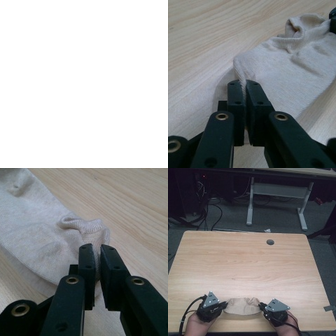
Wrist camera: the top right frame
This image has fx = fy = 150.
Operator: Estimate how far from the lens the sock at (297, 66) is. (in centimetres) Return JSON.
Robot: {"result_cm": 16.0}
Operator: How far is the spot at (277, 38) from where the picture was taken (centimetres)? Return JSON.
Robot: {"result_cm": 17.7}
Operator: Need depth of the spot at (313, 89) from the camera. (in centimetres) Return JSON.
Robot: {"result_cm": 13.7}
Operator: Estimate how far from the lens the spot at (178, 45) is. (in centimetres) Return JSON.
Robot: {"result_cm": 17.6}
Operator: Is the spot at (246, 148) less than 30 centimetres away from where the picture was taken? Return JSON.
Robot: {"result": true}
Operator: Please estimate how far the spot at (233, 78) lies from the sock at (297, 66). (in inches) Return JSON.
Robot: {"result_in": 2.6}
